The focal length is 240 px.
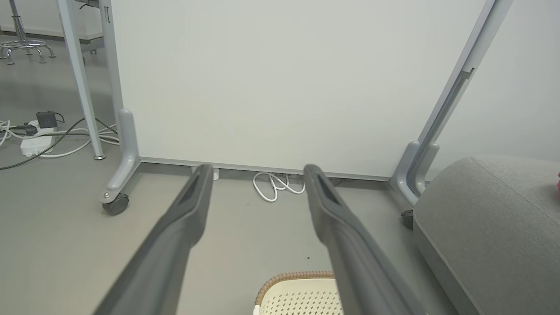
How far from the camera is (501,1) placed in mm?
643

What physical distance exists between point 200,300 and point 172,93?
0.54 m

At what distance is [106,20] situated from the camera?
55.5 cm

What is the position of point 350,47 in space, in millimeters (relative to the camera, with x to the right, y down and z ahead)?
(193, -303, 669)

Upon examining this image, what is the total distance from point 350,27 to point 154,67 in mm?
537

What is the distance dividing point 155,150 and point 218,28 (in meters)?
0.43

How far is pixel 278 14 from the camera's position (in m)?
0.60

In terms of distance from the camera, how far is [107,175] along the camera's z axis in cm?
78.6

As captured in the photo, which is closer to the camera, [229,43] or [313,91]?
[229,43]

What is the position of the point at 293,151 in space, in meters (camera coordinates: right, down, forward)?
(0.047, -0.021, 0.832)

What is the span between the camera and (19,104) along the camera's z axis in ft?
3.63

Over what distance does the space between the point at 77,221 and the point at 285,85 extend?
0.69 metres

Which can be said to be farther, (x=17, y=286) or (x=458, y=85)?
(x=458, y=85)

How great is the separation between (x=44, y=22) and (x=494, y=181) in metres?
3.55

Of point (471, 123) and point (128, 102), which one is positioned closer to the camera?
point (128, 102)

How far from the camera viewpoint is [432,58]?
711 millimetres

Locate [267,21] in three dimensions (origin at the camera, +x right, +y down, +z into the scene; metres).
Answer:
(-0.032, -0.349, 0.608)

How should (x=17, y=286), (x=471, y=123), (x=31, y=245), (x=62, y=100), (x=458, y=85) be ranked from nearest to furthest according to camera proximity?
1. (x=17, y=286)
2. (x=31, y=245)
3. (x=458, y=85)
4. (x=471, y=123)
5. (x=62, y=100)

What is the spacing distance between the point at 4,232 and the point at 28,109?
0.87 m

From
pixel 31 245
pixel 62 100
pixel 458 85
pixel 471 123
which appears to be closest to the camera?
pixel 31 245

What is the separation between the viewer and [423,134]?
0.86 metres

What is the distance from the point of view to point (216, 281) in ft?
1.84

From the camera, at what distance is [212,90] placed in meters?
0.69
